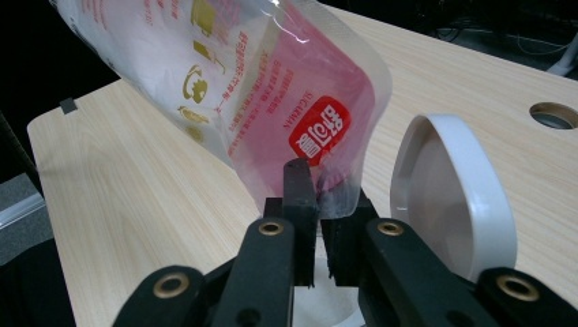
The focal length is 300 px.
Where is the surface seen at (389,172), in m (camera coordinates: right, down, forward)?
(0.108, 0.010, 0.319)

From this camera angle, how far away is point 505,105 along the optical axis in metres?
0.363

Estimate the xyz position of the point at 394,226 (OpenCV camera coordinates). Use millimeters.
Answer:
(26, 16, 74)

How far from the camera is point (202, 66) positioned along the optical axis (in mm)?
122

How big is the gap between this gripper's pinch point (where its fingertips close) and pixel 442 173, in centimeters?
5.9

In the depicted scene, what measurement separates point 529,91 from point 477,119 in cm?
9.1

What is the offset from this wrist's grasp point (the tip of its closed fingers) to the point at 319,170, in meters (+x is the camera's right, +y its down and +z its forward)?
(0.001, -0.004, -0.019)

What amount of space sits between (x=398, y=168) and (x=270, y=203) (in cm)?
9.1

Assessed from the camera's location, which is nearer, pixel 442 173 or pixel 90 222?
pixel 442 173

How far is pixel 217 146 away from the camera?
0.147 m

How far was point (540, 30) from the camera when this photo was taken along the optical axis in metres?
1.531

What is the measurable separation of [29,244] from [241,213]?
1156mm

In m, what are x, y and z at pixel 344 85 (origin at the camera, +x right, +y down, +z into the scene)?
(0.016, -0.022, 0.084)

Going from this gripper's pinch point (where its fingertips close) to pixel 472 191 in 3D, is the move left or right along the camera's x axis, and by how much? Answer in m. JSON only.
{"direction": "right", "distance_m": 0.046}

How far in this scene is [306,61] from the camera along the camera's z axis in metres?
0.087

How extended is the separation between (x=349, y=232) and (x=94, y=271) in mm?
303

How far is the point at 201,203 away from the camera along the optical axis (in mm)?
324

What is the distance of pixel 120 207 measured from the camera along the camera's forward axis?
335 mm

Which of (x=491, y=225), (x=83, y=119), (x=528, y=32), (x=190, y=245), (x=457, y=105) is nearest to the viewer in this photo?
(x=491, y=225)

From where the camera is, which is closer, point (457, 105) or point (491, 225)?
point (491, 225)

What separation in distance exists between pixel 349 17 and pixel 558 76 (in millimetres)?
349

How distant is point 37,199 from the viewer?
3.796 feet

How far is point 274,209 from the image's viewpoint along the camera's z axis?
9.0 cm

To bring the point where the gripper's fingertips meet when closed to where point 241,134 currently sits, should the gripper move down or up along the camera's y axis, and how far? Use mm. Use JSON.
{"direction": "up", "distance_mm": 18}

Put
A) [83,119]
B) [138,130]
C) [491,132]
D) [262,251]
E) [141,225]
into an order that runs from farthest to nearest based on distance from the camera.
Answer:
[83,119] > [138,130] > [491,132] > [141,225] > [262,251]

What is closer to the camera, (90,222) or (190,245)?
(190,245)
